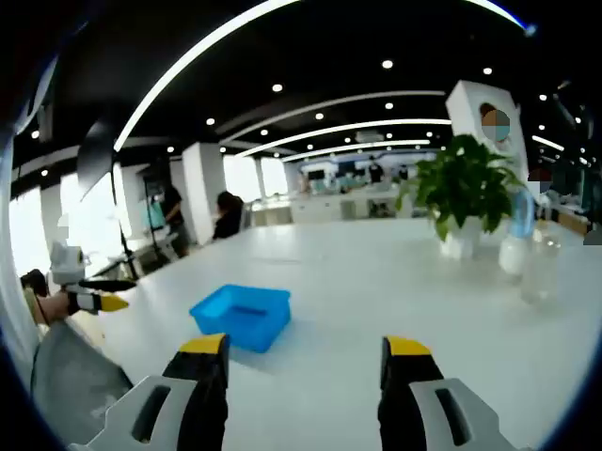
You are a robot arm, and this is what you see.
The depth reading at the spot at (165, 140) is 9ft.
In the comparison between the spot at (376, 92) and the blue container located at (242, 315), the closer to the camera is the blue container located at (242, 315).
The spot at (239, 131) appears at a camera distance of 12ft.
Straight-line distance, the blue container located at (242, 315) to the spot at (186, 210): 14ft.
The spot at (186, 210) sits 13ft from the camera.
